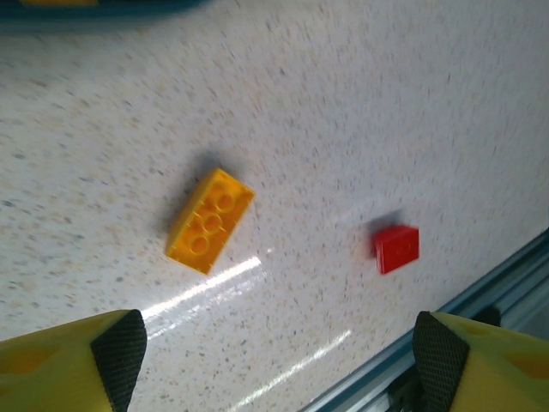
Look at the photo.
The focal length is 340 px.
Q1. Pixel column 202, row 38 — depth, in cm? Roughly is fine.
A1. 21 centimeters.

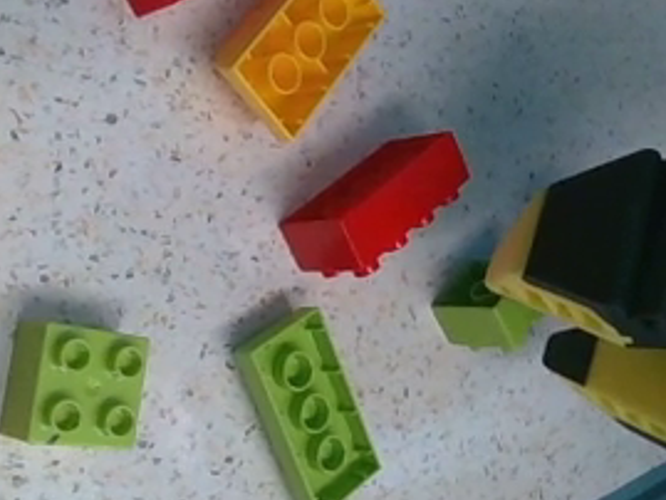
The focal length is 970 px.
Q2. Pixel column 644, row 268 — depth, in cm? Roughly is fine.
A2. 29 centimeters.

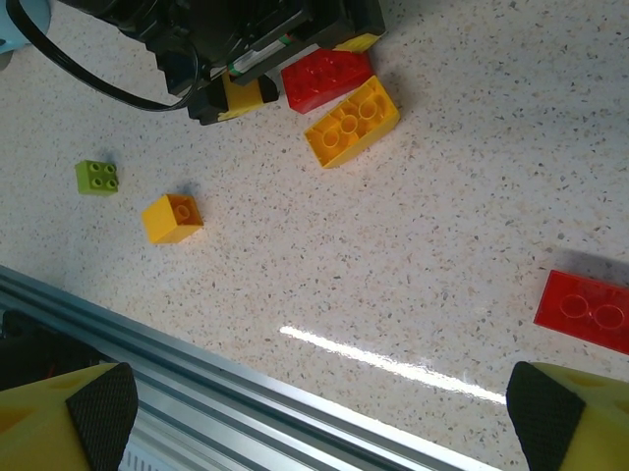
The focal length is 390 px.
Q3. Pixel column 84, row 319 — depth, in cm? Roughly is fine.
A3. 46 centimeters.

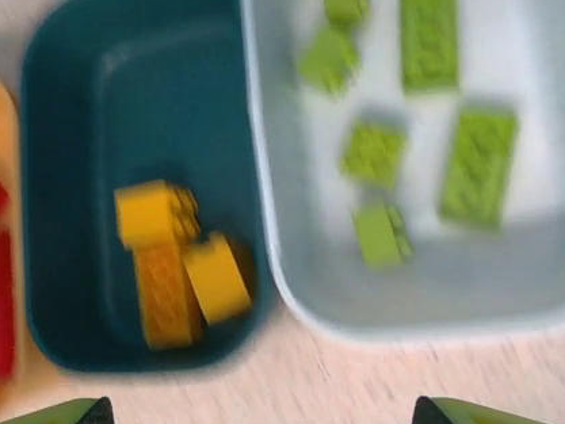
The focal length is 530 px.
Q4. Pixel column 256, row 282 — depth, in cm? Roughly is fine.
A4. 33 centimeters.

